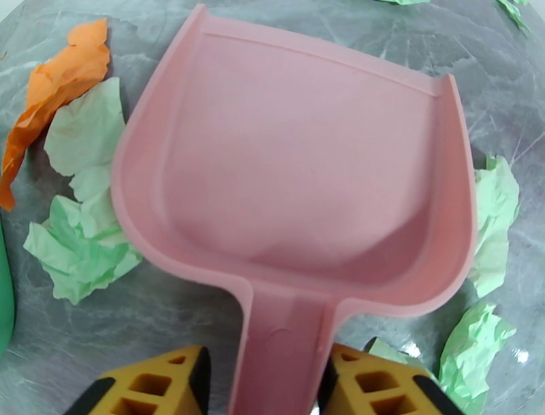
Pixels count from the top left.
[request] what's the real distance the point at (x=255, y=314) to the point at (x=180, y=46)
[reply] 11.8 centimetres.
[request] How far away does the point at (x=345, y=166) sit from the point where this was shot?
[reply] 11.9 centimetres.
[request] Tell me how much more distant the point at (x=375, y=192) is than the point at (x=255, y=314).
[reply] 4.4 centimetres.
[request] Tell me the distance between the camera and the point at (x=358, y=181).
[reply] 11.8 centimetres.
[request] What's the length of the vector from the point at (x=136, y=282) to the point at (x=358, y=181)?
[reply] 10.3 centimetres.
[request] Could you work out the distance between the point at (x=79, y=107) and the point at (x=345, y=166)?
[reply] 13.6 centimetres.
